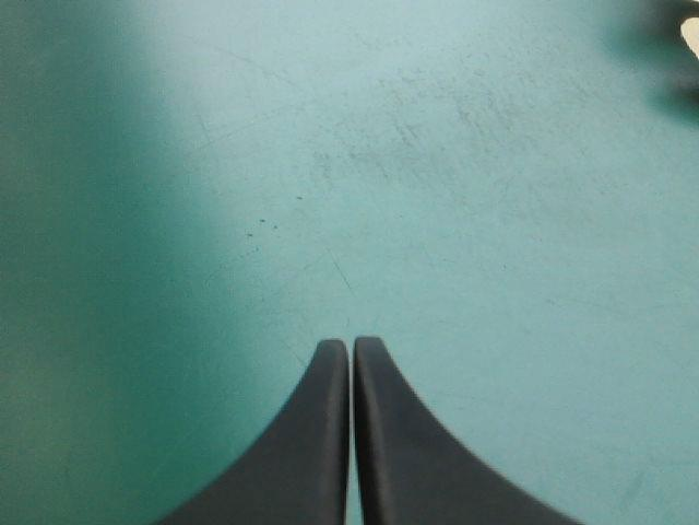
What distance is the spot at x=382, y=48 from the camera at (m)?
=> Roughly 0.463 m
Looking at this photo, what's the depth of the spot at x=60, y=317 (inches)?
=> Roughly 11.9 in
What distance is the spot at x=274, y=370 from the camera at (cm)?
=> Roughly 27.9 cm
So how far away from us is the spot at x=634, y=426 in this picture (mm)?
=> Roughly 256 mm
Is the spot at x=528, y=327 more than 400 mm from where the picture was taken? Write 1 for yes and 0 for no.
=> 0
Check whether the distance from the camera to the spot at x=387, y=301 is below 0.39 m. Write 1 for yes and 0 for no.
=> 1
